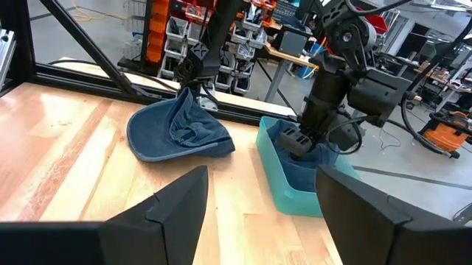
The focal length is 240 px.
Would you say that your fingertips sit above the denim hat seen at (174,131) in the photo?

No.

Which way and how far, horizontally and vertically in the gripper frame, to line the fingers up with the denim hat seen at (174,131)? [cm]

Move the gripper 14.9 centimetres left and 12.4 centimetres down.

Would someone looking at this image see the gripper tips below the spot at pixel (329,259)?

No.

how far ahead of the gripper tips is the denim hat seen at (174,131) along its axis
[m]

0.398 metres forward.

